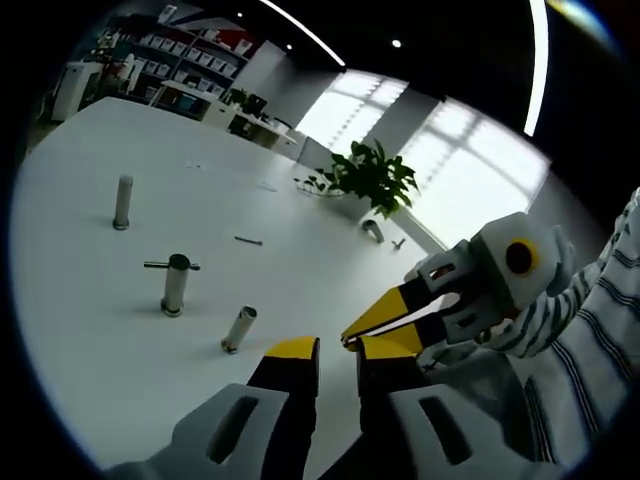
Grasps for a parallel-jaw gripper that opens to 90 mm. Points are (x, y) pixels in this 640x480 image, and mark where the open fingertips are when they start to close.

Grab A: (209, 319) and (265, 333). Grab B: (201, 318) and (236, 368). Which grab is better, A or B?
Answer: A

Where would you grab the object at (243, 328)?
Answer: [[222, 319], [255, 341]]

